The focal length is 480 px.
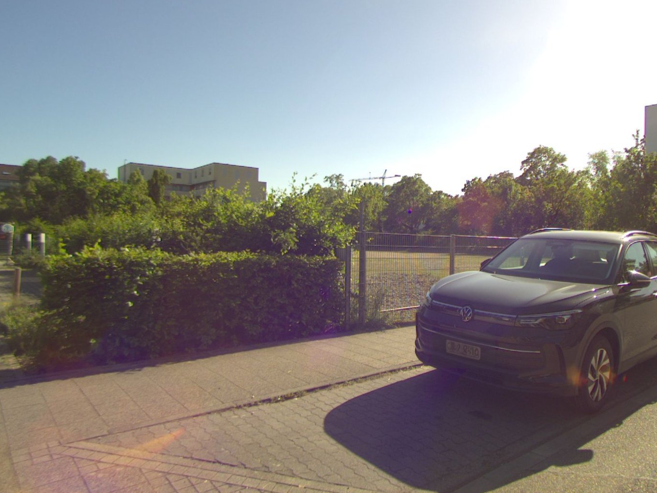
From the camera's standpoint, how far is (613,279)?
14.9ft

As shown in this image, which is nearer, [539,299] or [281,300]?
[539,299]

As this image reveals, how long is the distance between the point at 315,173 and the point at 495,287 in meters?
4.47

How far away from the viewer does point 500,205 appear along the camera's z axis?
55659 mm

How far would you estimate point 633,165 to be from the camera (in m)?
49.4

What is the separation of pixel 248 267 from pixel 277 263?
18.6 inches

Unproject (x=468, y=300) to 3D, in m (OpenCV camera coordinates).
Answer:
(1.31, 0.49, 4.41)

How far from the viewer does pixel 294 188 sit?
27.2 feet

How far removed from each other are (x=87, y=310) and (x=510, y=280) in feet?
14.8

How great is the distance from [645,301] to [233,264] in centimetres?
479

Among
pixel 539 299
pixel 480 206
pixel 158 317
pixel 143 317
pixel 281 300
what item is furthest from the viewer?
pixel 480 206

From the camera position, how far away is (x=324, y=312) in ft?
23.9

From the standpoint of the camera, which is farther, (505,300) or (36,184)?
(36,184)

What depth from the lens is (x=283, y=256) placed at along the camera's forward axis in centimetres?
706

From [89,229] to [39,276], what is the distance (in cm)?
1632

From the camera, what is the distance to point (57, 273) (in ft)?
17.2

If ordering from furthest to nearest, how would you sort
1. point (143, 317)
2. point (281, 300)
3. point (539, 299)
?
point (281, 300), point (143, 317), point (539, 299)

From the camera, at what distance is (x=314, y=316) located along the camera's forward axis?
282 inches

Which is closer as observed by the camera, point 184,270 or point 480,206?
point 184,270

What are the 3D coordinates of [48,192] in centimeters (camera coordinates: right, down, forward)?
(-3059, -567, 5566)

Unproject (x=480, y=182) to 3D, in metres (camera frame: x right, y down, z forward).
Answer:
(21.98, -8.89, 67.83)

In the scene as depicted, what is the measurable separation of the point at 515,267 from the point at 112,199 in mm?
60951

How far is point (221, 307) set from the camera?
6274mm
